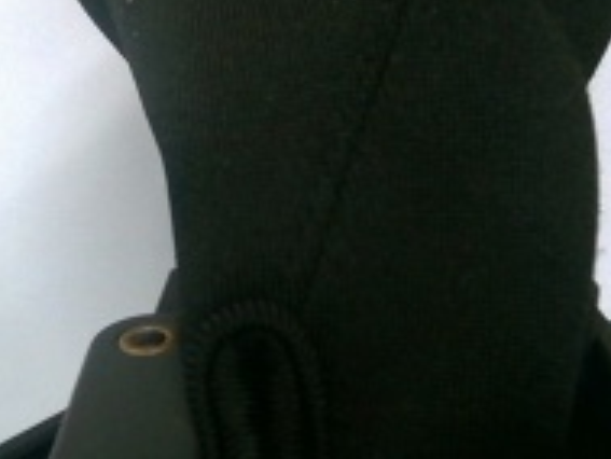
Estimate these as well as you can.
- Compute the depth of the spot near (392,169) in camera coordinates. (in cm) Number only.
= 7.0
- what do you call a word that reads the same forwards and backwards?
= It's called a palindrome.
- Depth check: is pixel (392,428) in front of pixel (95,98) from the camera's point of view? Return a boolean.
= True
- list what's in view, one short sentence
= Dark fabric with a seam and a stitched loop-shaped edge, a dark panel with a metal eyelet, and a pale background.
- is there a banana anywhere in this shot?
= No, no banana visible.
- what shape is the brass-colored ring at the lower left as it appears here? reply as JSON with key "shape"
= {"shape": "oval"}
